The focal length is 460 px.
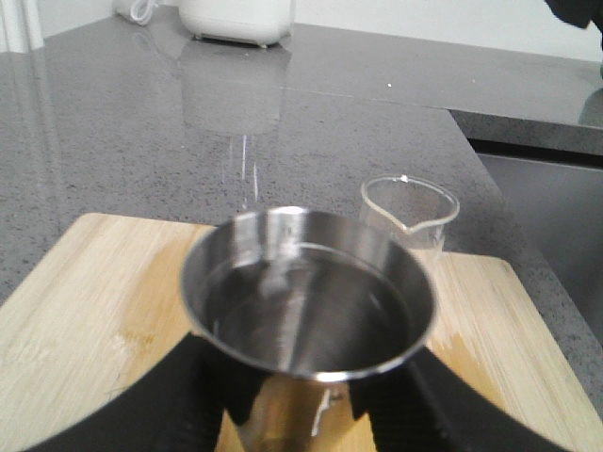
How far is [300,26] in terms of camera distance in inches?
44.47

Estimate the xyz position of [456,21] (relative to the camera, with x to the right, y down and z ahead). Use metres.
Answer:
(0.385, -0.463, 1.167)

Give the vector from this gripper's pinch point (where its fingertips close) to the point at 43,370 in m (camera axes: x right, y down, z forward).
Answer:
(-0.106, 0.034, 0.077)

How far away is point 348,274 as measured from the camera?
4.30 inches

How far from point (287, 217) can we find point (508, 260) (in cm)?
28.1

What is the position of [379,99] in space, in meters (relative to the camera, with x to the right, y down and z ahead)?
(0.111, -0.155, 0.668)

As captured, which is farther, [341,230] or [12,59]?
[12,59]

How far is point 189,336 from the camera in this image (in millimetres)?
95

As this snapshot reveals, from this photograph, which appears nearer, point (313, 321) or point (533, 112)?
point (313, 321)

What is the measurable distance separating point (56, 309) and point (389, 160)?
1.121 feet

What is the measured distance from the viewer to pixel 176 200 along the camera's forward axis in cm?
35.9

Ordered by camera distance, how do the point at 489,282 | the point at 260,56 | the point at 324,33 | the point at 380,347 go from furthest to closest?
the point at 324,33 > the point at 260,56 > the point at 489,282 > the point at 380,347

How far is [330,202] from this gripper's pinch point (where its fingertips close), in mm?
270

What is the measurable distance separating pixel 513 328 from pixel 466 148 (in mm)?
322

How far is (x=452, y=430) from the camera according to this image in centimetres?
6.7

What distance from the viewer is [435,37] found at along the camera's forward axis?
3.892 feet

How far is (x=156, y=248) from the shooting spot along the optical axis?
0.901 ft

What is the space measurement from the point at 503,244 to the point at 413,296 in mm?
294

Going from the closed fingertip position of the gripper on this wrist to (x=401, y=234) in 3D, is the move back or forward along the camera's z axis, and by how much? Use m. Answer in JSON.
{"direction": "forward", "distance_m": 0.118}

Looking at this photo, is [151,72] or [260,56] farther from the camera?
[260,56]

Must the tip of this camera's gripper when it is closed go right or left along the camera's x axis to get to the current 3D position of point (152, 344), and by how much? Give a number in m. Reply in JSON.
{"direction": "left", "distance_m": 0.068}

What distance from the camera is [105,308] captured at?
22.8 cm

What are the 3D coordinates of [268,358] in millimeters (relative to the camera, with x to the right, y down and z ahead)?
(-8, 37, 113)

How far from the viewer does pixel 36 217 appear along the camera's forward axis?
31.7 centimetres

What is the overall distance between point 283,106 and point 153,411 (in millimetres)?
545

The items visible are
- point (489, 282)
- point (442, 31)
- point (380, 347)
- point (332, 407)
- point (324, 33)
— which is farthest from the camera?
point (442, 31)

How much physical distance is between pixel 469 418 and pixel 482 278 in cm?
23.2
